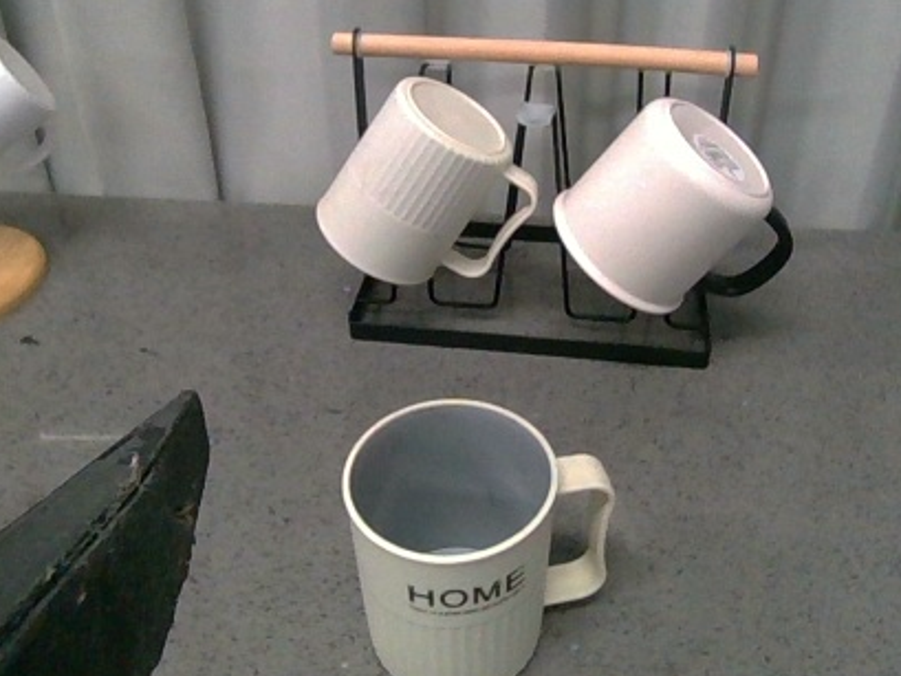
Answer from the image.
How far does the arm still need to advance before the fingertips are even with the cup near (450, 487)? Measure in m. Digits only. 0.21
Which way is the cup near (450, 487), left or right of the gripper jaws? left
